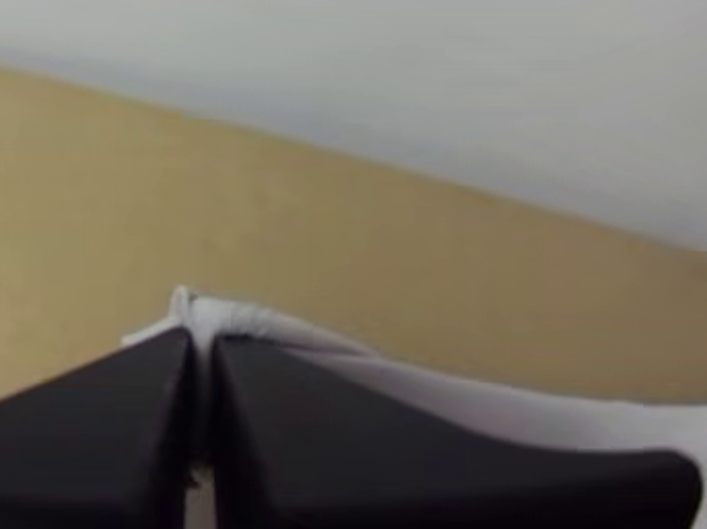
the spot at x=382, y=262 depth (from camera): 0.478m
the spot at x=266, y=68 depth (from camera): 0.523m
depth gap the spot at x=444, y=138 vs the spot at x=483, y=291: 0.104m
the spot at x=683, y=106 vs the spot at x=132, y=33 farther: the spot at x=683, y=106
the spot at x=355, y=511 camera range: 0.042m
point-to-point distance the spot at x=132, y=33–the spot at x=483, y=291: 0.312m
